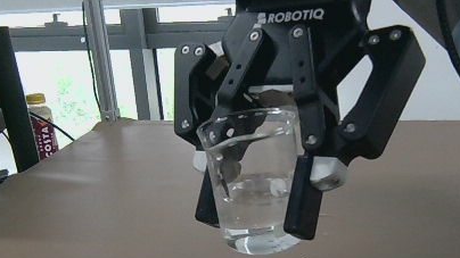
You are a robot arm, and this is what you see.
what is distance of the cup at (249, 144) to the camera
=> about 260 millimeters
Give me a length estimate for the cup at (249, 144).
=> about 76 millimeters
